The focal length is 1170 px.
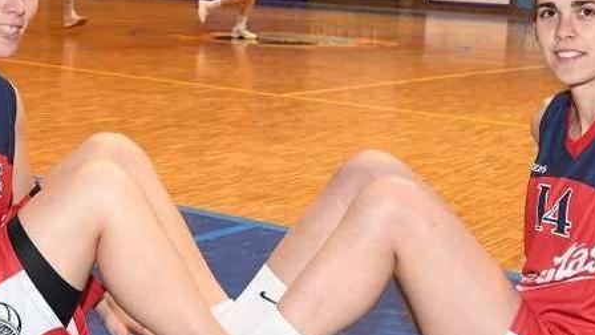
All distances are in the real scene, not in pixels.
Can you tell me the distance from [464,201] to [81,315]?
2.33 meters

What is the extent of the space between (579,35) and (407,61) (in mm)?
7132

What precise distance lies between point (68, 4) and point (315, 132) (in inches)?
235

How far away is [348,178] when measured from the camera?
2313 mm

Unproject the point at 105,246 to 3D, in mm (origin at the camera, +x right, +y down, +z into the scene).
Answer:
(-336, 139, 2037)

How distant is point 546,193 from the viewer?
2.18 metres

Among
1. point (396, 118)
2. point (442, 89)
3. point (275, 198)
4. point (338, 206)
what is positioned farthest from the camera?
point (442, 89)

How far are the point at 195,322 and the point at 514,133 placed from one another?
157 inches

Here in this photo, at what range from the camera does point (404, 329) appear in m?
2.84

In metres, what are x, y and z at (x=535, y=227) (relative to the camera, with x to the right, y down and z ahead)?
(0.45, 0.11, 2.19)

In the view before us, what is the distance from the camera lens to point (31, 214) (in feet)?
6.72

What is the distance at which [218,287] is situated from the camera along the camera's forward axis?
94.4 inches

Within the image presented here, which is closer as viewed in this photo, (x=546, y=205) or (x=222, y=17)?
(x=546, y=205)

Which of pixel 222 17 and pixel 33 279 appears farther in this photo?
pixel 222 17

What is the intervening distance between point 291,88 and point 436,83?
113 centimetres

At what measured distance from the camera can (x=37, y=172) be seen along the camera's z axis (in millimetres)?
4360

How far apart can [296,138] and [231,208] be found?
4.86ft

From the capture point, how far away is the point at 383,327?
9.29 ft

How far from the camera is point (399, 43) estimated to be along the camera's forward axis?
1095 centimetres

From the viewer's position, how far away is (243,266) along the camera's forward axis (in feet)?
10.7

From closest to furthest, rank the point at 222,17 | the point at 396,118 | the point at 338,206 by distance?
the point at 338,206 < the point at 396,118 < the point at 222,17

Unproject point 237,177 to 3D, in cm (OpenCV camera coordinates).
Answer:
(-23, 4, 449)

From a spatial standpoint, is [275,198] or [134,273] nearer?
[134,273]
